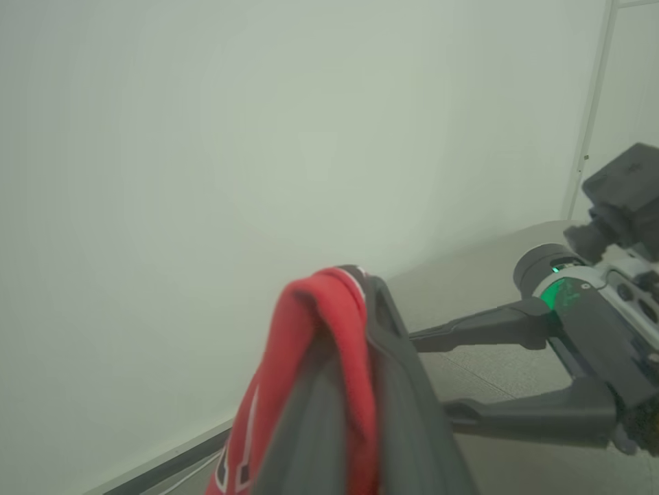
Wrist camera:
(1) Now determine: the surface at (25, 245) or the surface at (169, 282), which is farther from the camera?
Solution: The surface at (169, 282)
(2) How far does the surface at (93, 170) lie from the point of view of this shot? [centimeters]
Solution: 45.9 centimeters
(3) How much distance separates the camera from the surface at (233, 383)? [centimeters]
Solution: 71.0 centimeters
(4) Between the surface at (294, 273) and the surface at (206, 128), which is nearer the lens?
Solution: The surface at (206, 128)
